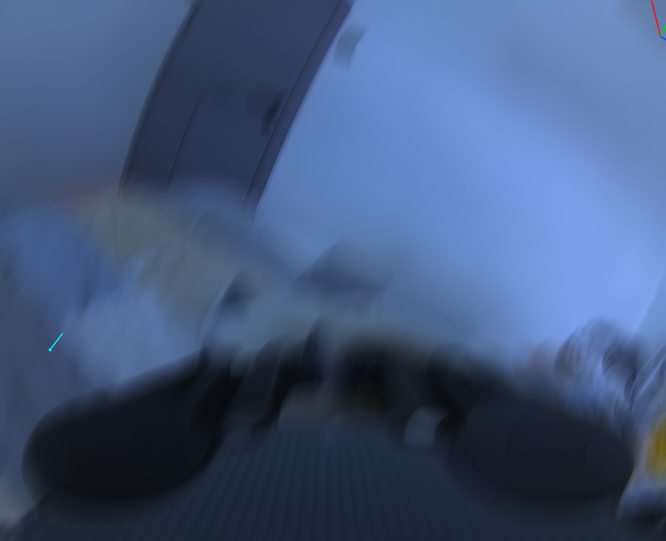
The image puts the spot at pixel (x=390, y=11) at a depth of 101.4 cm.
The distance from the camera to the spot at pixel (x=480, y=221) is 116.9 cm.
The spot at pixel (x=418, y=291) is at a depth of 127.9 cm.
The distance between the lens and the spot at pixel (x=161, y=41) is 111.9 cm.
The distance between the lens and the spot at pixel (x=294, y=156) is 124.5 cm.
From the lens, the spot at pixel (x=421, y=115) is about 111.6 cm away.
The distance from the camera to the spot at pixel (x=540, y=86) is 96.5 cm.
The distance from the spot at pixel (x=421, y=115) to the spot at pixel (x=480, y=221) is 48.2 cm.
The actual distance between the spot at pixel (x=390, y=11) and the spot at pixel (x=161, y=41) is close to 112.1 cm.
